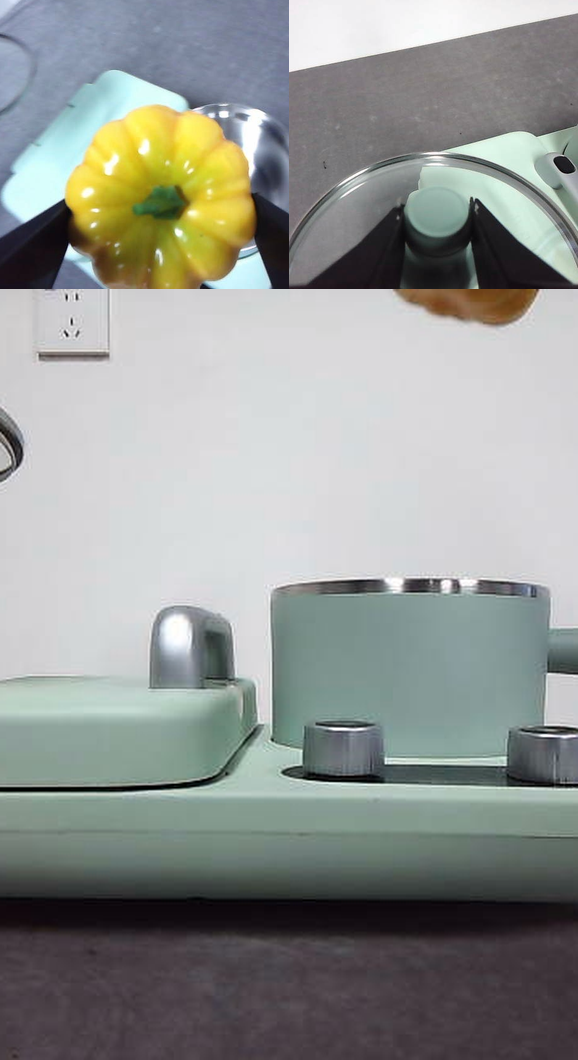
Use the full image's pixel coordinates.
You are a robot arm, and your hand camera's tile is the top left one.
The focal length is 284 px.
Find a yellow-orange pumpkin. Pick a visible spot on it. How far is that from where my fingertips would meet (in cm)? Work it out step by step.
Where the fingertips would meet: at (163, 204), depth ~ 12.3 cm
Yellow-orange pumpkin: at (159, 194), depth ~ 9.9 cm
Ahead = object depth - fingertip depth = 9.9 - 12.3 = -2.4 cm
Right of the fingertips ~ -0.2 cm
Down from the fingertips ~ -0.9 cm
Total distance = sqrt(ahead**2 + right**2 + down**2) = sqrt((-2.4)**2 + (-0.2)**2 + (-0.9)**2) = 2.6 cm
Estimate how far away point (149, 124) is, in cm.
10.5
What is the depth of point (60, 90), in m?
0.585
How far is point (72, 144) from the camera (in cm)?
40.6
